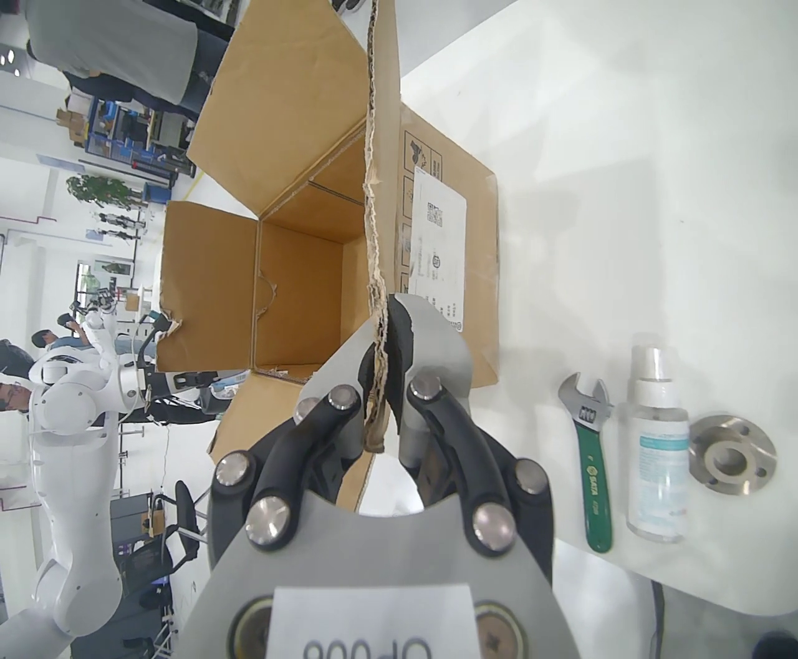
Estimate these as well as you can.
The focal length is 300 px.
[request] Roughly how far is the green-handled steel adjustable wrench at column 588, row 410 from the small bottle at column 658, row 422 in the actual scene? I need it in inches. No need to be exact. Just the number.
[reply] 2
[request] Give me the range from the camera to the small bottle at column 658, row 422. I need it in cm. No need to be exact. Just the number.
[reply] 20
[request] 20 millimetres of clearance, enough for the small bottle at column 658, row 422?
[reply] no
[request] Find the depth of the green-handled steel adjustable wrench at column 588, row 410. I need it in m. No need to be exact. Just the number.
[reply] 0.25
